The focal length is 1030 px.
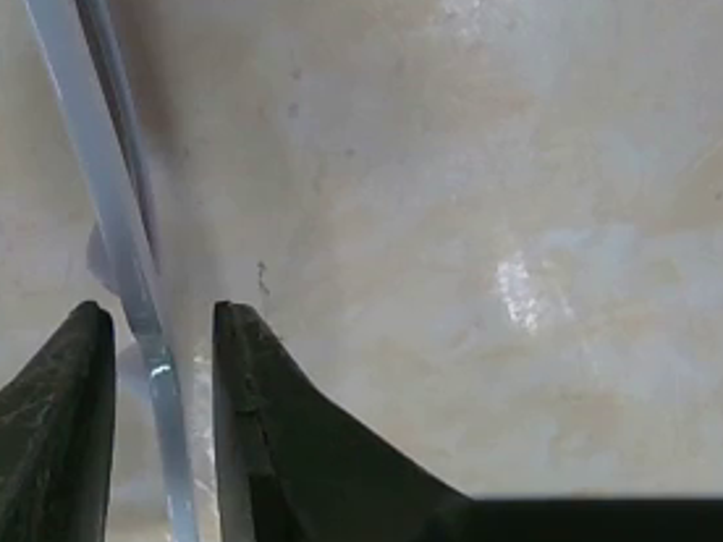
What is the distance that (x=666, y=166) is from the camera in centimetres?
18.1

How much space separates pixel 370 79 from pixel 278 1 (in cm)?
2.0

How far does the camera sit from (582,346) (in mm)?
202

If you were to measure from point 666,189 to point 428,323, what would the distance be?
0.154ft

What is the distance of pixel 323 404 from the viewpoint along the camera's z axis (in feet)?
0.34

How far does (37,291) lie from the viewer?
17.6 centimetres

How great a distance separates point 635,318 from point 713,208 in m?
0.03

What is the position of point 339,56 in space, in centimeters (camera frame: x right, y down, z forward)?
(-0.4, -3.3, 15.9)

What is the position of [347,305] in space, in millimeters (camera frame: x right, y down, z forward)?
(-3, 6, 188)

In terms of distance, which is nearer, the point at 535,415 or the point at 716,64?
the point at 716,64

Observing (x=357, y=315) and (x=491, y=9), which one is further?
(x=357, y=315)

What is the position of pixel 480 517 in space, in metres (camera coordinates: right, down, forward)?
(0.004, 0.009, 0.040)

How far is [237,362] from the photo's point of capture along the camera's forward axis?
0.386 feet

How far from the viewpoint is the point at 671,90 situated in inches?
6.78

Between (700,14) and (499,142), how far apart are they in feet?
0.12

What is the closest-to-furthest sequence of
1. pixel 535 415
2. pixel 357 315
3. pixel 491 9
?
1. pixel 491 9
2. pixel 357 315
3. pixel 535 415

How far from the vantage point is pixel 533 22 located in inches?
6.34

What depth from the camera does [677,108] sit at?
17.4 centimetres

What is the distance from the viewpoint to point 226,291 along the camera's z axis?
0.18m

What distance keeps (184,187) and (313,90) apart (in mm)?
27

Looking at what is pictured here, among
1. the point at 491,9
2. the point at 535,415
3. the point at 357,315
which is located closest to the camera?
the point at 491,9

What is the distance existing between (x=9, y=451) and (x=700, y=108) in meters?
0.13
